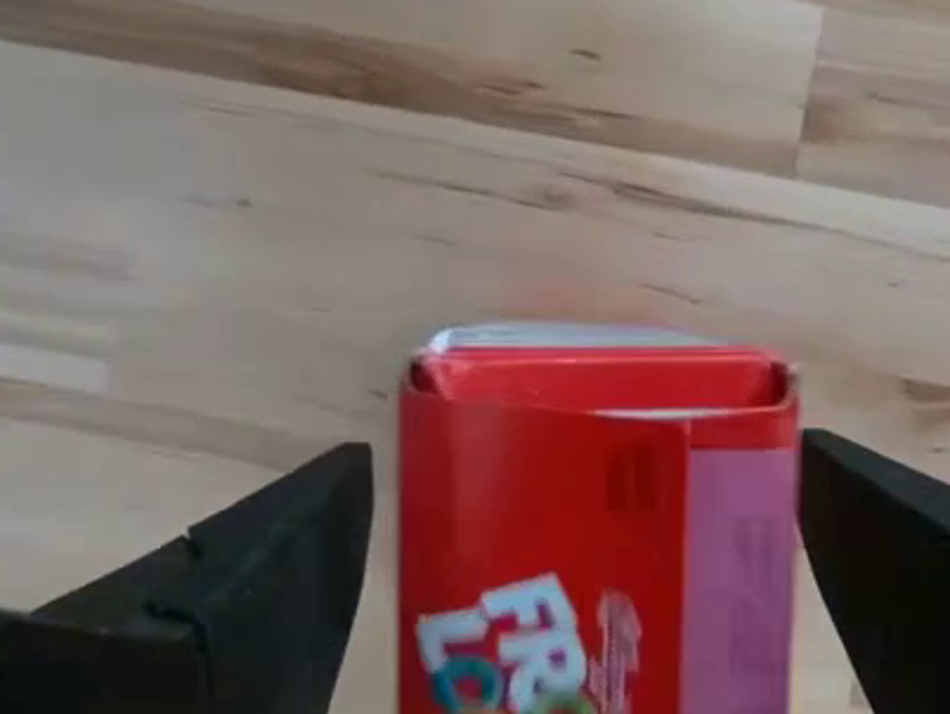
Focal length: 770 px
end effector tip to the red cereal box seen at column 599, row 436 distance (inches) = 1.0
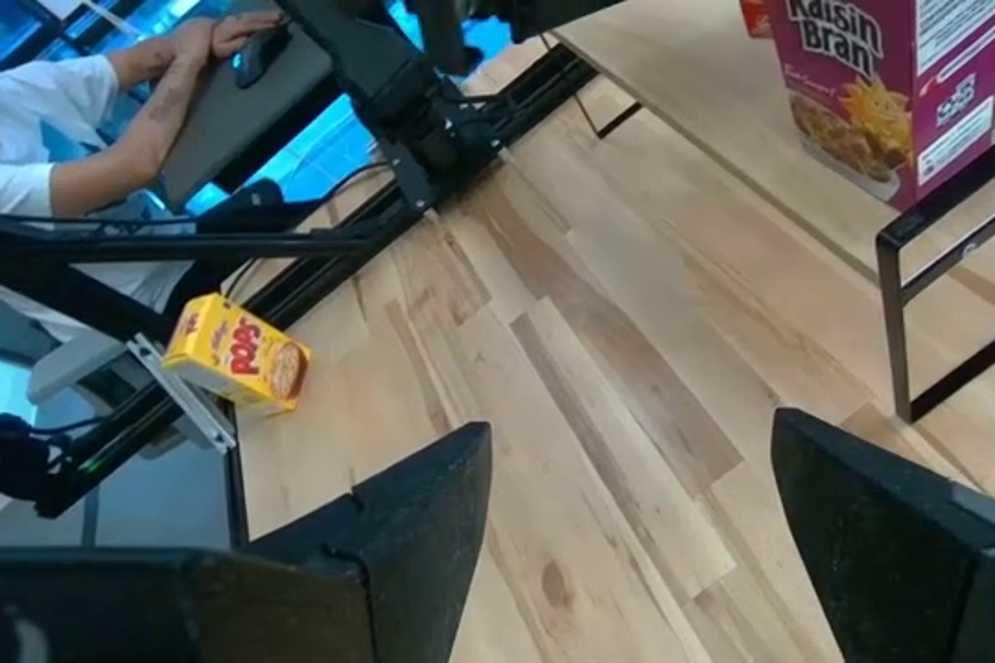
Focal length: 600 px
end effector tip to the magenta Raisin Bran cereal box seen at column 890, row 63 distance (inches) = 6.7
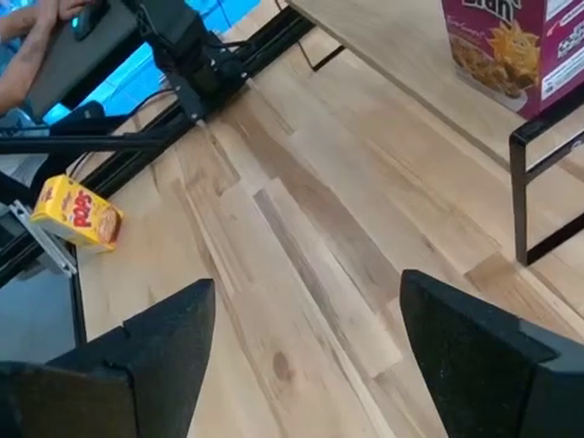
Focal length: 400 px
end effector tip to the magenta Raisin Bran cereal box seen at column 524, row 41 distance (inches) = 7.3
